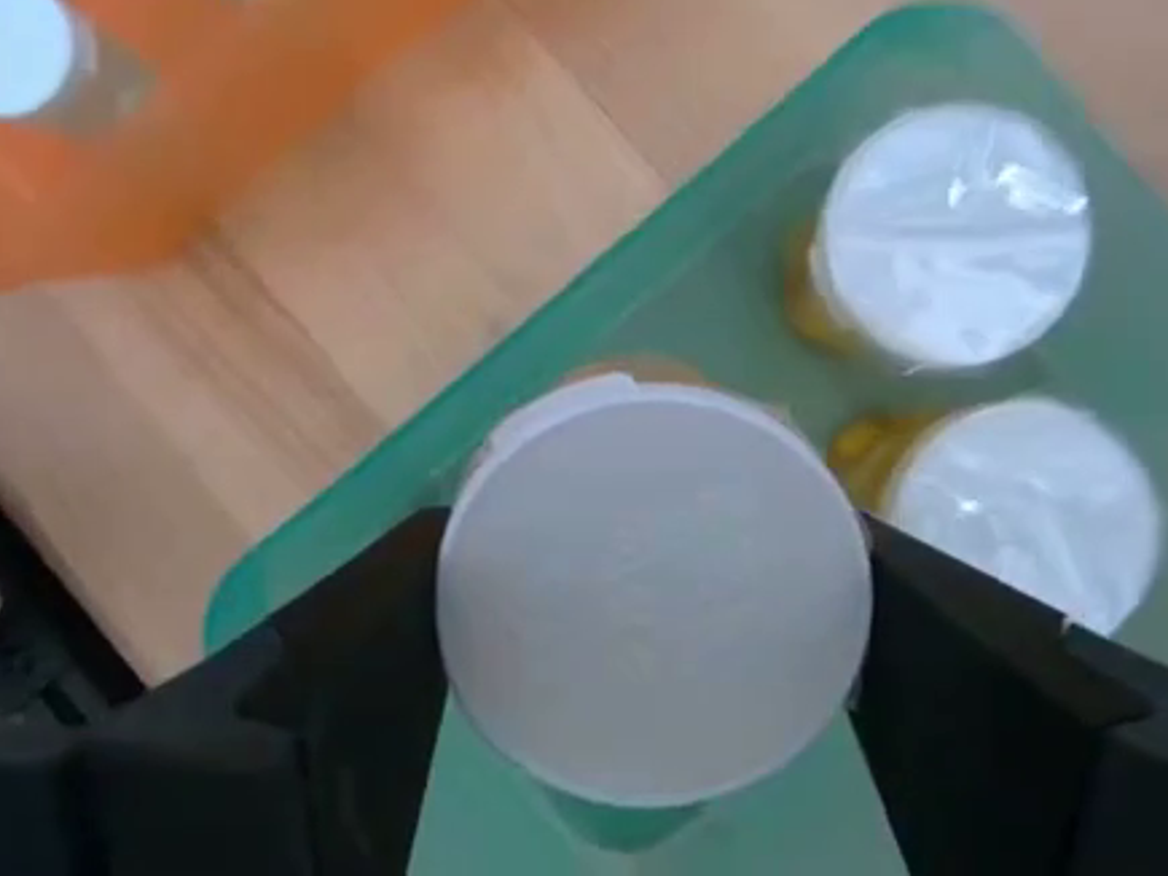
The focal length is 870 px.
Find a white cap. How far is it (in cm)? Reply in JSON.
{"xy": [656, 595], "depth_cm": 8.7}
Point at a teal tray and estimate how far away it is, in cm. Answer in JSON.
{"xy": [1163, 353], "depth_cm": 21.2}
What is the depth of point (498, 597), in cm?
8.8
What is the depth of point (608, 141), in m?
0.221
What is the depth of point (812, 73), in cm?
21.1
